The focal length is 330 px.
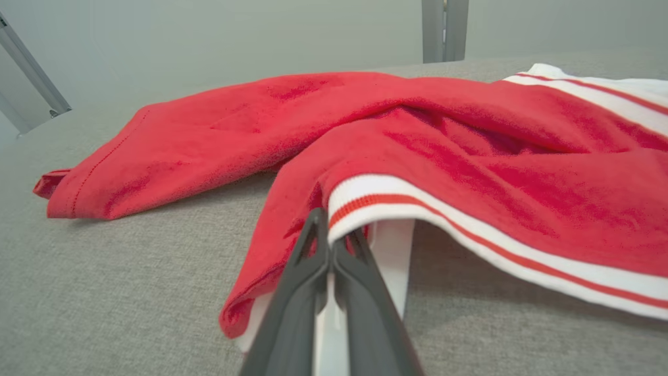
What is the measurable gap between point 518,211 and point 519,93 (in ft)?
0.266

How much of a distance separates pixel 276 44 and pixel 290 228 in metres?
0.596

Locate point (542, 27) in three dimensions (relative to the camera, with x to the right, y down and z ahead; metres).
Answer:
(0.339, -0.260, 0.534)

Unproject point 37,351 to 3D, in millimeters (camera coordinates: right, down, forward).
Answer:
(-153, 85, 154)

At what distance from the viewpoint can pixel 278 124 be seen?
20.2 centimetres

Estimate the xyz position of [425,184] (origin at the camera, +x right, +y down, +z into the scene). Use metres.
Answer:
(0.036, -0.001, 0.130)

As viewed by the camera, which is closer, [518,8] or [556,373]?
[556,373]

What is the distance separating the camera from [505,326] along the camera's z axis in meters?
0.124

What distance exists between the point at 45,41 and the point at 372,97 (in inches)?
38.84

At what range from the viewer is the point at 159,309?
156 millimetres

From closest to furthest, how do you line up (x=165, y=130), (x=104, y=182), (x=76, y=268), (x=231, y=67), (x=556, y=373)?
(x=556, y=373), (x=76, y=268), (x=104, y=182), (x=165, y=130), (x=231, y=67)

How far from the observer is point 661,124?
0.159 metres

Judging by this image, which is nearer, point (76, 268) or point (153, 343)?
point (153, 343)

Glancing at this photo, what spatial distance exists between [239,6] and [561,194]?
641 millimetres

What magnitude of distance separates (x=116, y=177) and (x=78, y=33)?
30.05 inches

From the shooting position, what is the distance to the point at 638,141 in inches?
6.30

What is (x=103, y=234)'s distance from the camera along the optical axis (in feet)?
0.677

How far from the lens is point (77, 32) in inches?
28.13

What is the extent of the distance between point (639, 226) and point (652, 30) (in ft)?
1.912

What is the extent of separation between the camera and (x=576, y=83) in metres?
0.189

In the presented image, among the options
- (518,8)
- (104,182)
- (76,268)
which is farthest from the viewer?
(518,8)

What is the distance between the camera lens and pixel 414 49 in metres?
0.597

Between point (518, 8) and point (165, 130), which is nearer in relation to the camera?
point (165, 130)
